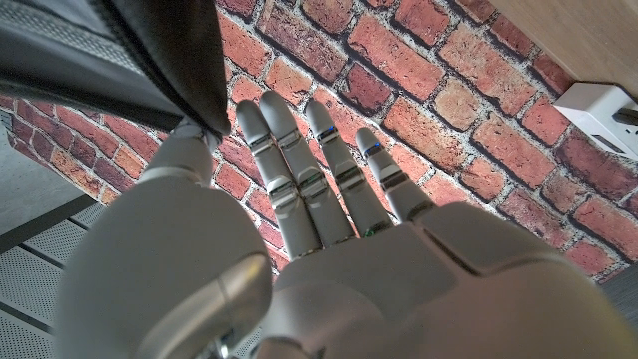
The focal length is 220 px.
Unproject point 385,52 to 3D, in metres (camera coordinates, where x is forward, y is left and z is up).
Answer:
(0.415, -0.121, 0.213)

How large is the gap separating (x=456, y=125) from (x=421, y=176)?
0.359ft

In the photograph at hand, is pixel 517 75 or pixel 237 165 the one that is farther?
pixel 237 165

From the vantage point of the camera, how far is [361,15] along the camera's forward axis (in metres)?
0.403

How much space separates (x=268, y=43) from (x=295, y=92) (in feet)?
0.315

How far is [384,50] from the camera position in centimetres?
41.4

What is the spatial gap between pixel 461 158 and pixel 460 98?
10.8 centimetres

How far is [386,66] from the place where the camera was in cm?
42.2

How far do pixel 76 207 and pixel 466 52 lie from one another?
183.0cm

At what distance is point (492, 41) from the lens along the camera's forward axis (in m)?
0.398

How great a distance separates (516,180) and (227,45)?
0.635m

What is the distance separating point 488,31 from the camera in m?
0.394

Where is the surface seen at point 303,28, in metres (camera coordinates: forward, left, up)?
(0.417, 0.029, 0.256)

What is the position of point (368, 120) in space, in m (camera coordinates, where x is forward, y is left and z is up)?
(0.452, -0.099, 0.108)

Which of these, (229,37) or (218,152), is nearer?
(229,37)

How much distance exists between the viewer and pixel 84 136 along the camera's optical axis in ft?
2.002

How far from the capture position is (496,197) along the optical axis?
475mm

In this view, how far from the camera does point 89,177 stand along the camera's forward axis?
640 millimetres

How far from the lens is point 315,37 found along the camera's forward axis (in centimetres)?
41.9

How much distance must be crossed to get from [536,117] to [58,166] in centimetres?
121.2
